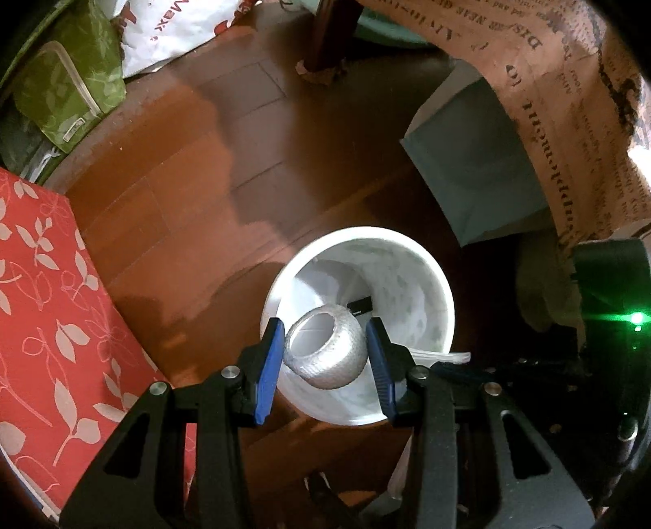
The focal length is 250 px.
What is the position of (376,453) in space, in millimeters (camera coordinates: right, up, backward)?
(102, -389, -391)

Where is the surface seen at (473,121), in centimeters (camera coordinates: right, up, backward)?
(21.4, 20.6, -27.3)

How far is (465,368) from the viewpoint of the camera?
0.455 feet

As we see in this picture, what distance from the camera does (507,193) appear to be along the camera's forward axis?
300mm

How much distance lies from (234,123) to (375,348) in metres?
0.42

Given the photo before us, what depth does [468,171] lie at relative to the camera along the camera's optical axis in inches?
13.40

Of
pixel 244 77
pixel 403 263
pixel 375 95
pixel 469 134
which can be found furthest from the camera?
pixel 375 95

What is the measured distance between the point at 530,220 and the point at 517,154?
0.11m

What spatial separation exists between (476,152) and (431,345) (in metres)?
0.29

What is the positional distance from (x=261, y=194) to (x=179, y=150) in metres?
0.17

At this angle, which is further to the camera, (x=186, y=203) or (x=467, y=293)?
(x=467, y=293)

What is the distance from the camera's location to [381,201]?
1.362 feet

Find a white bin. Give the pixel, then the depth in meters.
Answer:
[415, 291], 0.273 meters

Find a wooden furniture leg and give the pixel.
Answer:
(329,36)

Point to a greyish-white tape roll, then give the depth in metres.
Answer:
(325, 354), 0.101 metres

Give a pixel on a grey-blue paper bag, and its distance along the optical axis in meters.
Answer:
(476, 162), 0.317 meters

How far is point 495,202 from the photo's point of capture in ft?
1.08

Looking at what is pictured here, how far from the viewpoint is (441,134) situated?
0.34 m

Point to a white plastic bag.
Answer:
[174,32]

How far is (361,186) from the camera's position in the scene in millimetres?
408

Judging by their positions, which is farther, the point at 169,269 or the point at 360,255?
the point at 169,269

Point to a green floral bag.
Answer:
(74, 88)

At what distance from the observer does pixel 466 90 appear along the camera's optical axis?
0.25 m
